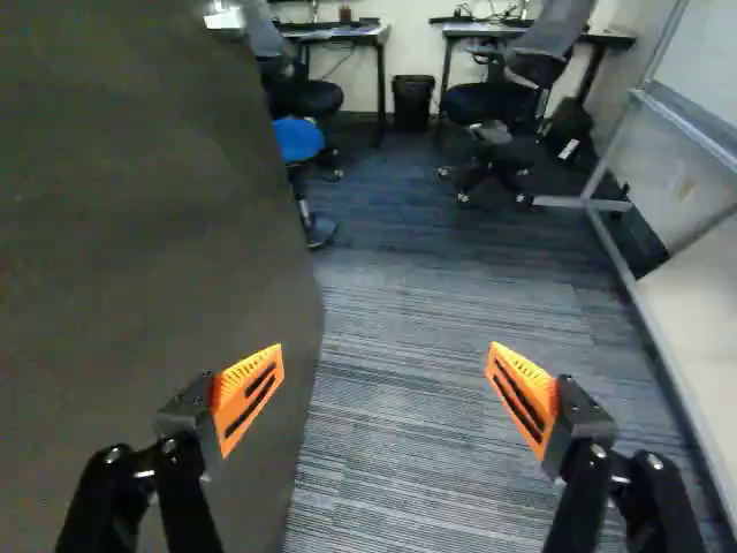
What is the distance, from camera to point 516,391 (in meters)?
0.147

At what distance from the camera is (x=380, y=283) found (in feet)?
4.498

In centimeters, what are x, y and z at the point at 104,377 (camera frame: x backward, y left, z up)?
(-26.4, 26.8, -8.8)

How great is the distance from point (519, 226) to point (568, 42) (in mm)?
882

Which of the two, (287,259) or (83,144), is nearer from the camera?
(83,144)

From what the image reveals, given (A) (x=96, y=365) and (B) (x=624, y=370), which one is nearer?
(A) (x=96, y=365)

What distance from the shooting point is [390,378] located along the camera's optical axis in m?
1.058

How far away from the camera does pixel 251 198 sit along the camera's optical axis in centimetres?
55.4

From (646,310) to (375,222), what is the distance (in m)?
1.358

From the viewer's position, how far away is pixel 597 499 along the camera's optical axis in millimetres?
87

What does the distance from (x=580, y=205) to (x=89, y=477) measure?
208.4cm

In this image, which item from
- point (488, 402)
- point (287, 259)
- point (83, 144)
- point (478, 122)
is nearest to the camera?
point (83, 144)

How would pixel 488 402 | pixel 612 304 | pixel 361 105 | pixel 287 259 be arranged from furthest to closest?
1. pixel 361 105
2. pixel 612 304
3. pixel 488 402
4. pixel 287 259

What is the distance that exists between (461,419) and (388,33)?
9.366 ft

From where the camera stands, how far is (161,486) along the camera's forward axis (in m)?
0.090

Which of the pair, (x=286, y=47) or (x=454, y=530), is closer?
(x=454, y=530)

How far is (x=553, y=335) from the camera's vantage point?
1154 millimetres

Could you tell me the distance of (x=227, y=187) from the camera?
0.469 m

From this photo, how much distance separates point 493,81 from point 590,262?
1.249 m

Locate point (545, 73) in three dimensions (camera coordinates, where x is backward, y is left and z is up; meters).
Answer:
(-1.339, -0.823, 1.058)

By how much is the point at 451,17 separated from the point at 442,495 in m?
2.944

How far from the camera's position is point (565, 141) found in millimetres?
2096

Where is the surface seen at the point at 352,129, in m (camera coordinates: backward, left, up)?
(-2.698, 0.251, 1.547)
